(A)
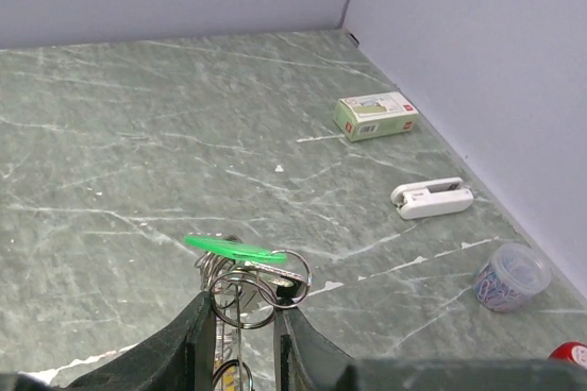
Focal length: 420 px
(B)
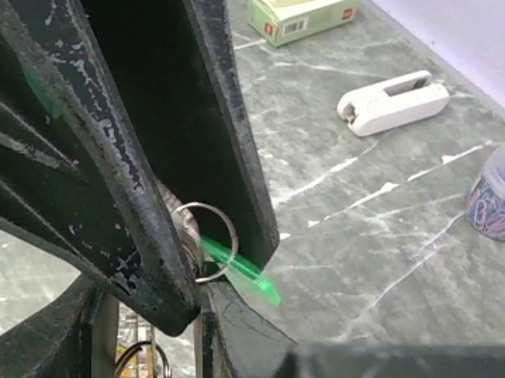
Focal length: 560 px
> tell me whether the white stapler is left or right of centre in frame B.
Right.
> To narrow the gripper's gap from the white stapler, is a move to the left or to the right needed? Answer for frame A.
Right.
